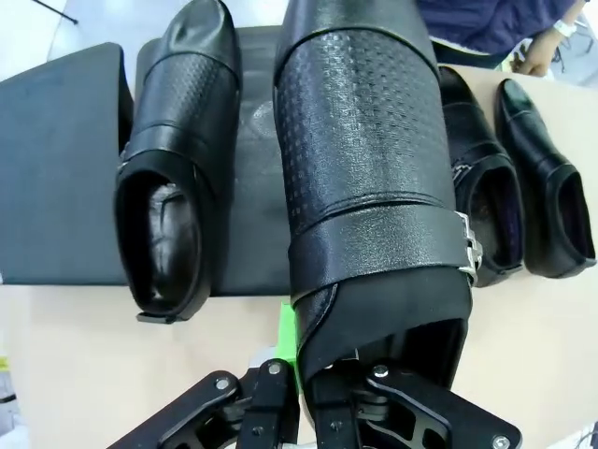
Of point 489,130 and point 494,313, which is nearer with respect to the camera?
point 489,130

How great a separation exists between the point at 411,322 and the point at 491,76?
45.8cm

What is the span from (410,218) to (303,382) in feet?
0.202

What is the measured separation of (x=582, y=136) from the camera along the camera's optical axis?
0.395 meters

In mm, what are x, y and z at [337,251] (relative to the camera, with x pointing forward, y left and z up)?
(100, -11, -6)

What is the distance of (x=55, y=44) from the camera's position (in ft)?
4.542

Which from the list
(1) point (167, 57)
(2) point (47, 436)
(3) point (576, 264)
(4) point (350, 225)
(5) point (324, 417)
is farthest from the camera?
(2) point (47, 436)

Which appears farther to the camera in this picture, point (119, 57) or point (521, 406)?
point (521, 406)

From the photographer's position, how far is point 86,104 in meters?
0.276

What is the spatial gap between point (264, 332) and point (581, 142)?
552 mm

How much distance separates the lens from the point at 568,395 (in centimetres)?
36.1

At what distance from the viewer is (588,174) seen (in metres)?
0.390

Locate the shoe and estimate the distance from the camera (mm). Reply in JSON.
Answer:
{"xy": [364, 159], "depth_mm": 104}

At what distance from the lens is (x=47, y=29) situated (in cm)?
139.1

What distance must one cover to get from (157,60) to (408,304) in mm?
260

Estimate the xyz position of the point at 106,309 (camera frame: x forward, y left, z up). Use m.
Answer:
(0.363, 0.240, -0.097)

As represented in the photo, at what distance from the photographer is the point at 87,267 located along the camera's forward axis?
30.1 centimetres

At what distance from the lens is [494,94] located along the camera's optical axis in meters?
0.393
